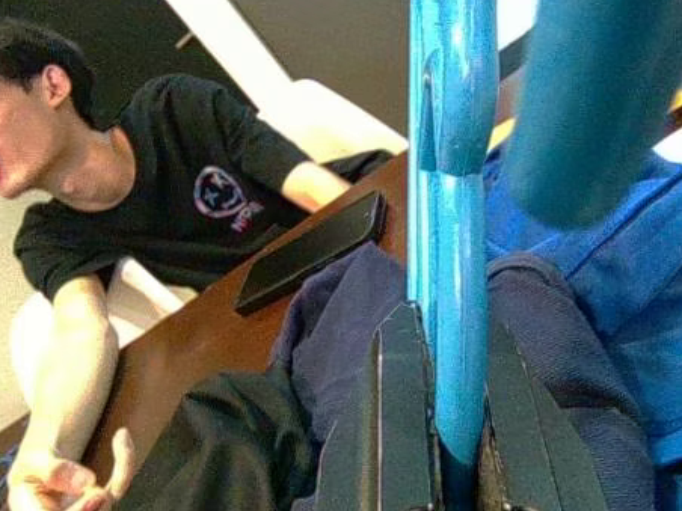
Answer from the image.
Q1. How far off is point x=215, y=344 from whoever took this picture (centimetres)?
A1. 61.8 cm

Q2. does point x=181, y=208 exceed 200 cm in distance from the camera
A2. No

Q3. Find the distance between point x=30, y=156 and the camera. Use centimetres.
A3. 82.2 cm

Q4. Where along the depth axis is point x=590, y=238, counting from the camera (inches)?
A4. 9.7 in

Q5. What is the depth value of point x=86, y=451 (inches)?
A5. 25.2 in

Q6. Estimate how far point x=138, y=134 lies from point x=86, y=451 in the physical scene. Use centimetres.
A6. 45.1 cm

